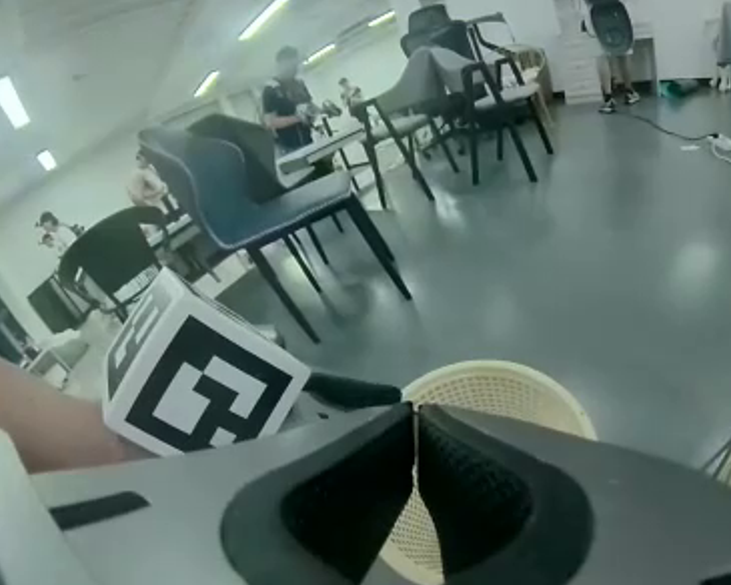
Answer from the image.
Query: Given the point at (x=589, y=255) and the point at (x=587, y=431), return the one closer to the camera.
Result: The point at (x=587, y=431).
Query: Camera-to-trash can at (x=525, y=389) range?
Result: 14.7 inches.
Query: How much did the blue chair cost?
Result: The photo doesn't show what the blue chair cost, so I can't tell.
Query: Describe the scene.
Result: A tilted view from a gripper shows a bright indoor room with a smooth grey-green floor and several chairs. Dark gripper jaws and a cube with a black-and-white marker are in the foreground, with a pale perforated basket just beyond. Several people are in the background, some near tables.
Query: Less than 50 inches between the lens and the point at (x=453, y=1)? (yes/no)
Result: No.
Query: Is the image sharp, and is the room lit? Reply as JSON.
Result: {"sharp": false, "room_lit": true}
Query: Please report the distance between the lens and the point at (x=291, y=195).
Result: 41.3 inches.
